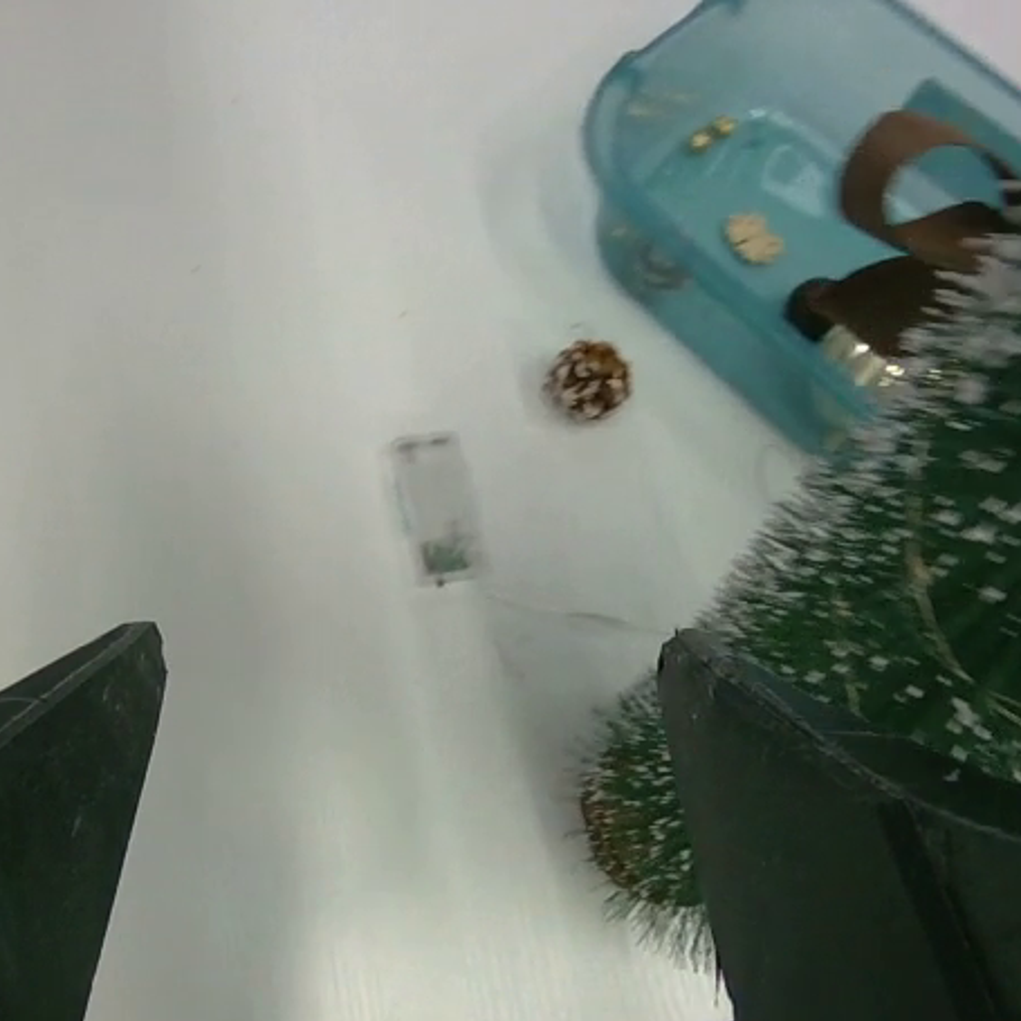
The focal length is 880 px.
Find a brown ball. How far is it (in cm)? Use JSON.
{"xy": [591, 380], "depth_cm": 46.1}
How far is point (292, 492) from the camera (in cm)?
45.5
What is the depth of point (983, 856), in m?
0.064
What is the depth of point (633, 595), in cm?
45.9
